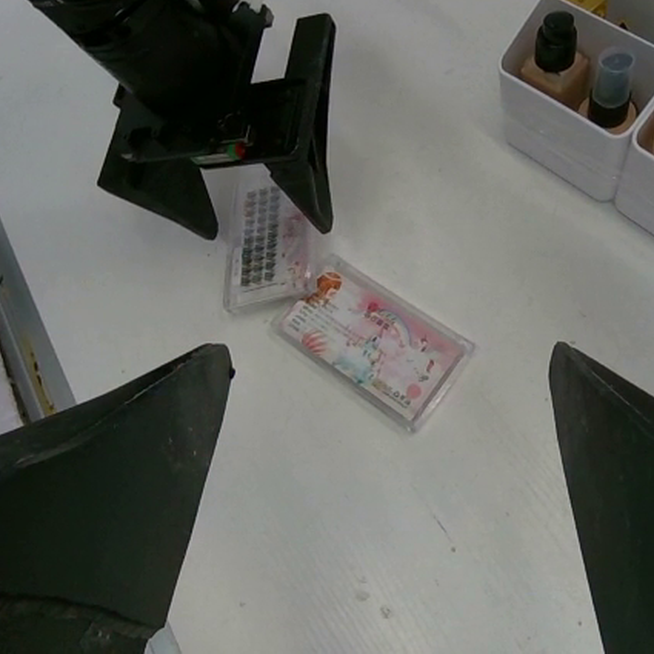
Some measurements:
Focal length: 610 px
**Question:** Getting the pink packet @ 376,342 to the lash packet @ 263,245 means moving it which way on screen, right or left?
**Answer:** Left

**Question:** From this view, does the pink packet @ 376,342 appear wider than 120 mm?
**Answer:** No

